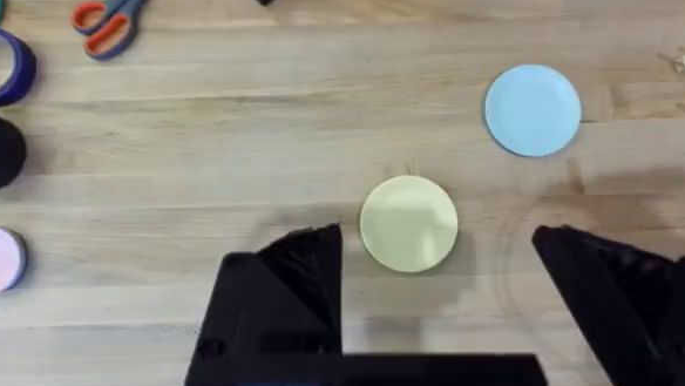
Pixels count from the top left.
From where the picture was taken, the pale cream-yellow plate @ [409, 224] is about 20.2 in away.
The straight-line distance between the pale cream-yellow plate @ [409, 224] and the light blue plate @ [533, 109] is 8.1 in.
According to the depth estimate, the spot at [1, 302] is 20.0 in from the camera.
